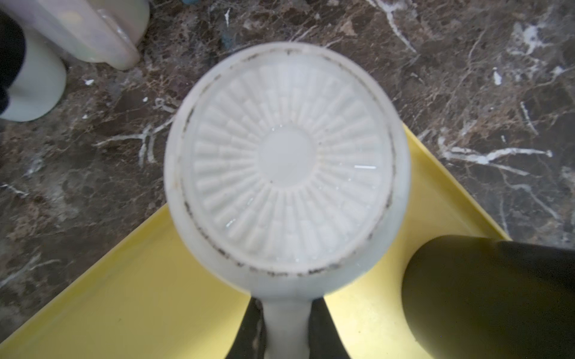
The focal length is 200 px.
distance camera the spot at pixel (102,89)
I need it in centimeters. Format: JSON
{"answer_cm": 18.0}

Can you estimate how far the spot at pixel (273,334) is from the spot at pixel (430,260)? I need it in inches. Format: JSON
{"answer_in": 4.6}

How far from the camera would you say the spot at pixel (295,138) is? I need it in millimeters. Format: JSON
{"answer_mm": 72}

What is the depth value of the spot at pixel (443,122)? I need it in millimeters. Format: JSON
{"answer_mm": 163}

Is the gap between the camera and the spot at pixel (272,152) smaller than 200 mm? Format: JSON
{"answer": true}

